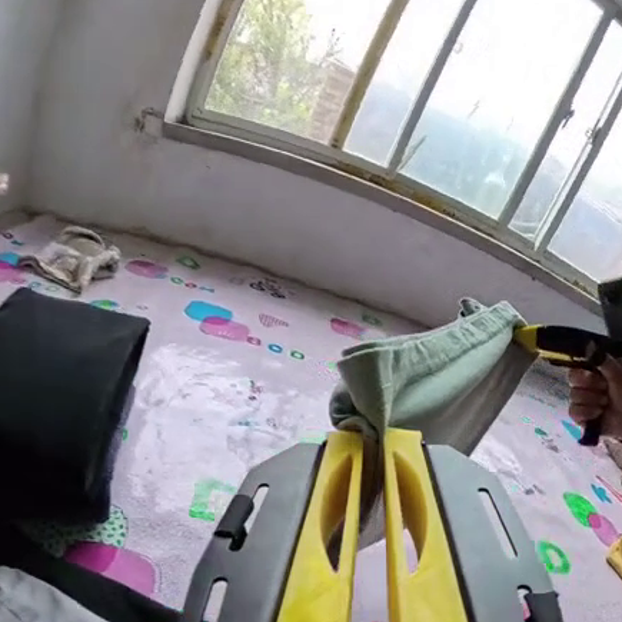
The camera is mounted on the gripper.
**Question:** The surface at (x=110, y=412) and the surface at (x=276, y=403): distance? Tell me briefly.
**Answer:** The estimated distance from the surface at (x=276, y=403) to the surface at (x=110, y=412) is 17.7 inches.

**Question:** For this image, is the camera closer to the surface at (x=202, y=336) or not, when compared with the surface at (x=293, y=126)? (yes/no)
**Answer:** Yes

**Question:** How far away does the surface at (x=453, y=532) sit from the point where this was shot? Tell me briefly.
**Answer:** The surface at (x=453, y=532) lies at roughly 2.9 inches from the camera.

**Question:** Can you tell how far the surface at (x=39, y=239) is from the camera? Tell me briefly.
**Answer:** The surface at (x=39, y=239) appears at a camera distance of 53.7 inches.

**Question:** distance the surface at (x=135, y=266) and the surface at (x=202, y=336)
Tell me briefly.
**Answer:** distance from the surface at (x=135, y=266) to the surface at (x=202, y=336) is roughly 20.3 inches

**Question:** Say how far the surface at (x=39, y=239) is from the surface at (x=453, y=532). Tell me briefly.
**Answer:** The Euclidean distance from the surface at (x=39, y=239) to the surface at (x=453, y=532) measures 66.8 inches.

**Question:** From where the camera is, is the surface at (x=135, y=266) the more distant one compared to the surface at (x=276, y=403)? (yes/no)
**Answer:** Yes

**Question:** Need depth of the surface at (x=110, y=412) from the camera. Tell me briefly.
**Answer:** The surface at (x=110, y=412) has a depth from the camera of 20.1 inches.

